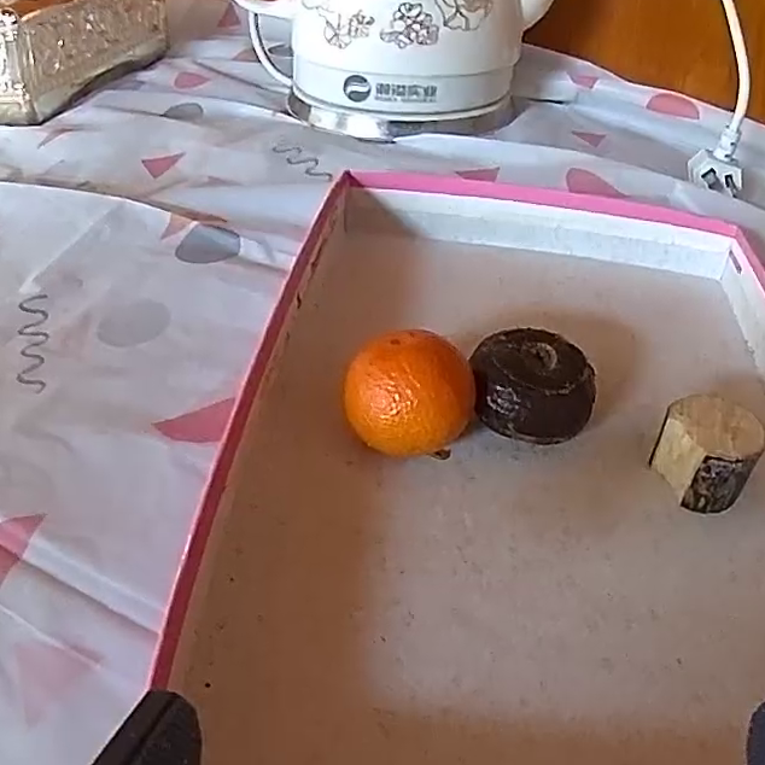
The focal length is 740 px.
(1) need width of the orange located at (407, 386)
In mm, please.
Solution: 38
(2) Measure how far the tray located at (474, 685) and the orange located at (407, 386) are from each other. In mm, please.
Solution: 84
(3) distance from camera to the tray, in mm?
Solution: 179
